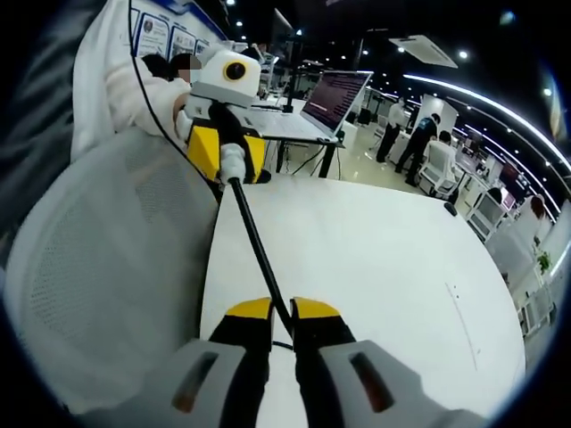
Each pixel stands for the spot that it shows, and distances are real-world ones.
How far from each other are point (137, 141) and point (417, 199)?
37.93 inches

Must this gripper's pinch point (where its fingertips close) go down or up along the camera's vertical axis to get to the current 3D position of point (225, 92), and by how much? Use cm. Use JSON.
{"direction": "up", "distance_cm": 20.1}

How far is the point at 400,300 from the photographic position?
300 mm

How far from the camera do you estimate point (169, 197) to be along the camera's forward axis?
0.265 meters

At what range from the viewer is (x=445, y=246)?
0.469 meters

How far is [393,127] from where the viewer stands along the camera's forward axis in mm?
2955

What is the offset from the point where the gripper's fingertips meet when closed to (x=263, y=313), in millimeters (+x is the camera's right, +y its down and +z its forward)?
(-15, -11, -39)

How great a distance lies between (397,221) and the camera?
0.520m

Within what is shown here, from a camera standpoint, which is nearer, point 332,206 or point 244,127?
point 244,127

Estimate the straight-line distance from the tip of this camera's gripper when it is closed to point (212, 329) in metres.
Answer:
0.174

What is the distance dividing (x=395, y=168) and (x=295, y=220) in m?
3.780

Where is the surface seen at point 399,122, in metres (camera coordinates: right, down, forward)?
(2.200, -1.790, 2.840)

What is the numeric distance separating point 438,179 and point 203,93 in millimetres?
2751

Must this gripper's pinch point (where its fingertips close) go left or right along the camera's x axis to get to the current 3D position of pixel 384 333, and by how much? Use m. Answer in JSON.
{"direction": "right", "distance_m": 0.168}

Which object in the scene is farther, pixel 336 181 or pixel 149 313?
pixel 336 181

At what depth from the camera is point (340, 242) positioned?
1.332 feet

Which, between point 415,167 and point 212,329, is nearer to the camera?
point 212,329

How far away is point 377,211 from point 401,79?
5.926m

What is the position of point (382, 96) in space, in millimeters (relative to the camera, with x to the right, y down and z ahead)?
(2955, -3618, 4361)

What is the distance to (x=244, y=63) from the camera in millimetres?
154

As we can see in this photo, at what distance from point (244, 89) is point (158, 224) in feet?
0.724

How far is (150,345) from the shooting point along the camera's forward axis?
0.151 m

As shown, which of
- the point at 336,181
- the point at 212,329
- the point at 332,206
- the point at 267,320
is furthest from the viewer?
the point at 336,181

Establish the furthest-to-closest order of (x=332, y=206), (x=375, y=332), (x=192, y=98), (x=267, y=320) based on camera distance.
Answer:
(x=332, y=206) → (x=375, y=332) → (x=192, y=98) → (x=267, y=320)

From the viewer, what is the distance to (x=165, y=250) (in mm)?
240

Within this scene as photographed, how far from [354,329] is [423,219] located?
54.4 centimetres

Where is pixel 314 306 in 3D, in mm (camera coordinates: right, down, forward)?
(16, 51, 95)
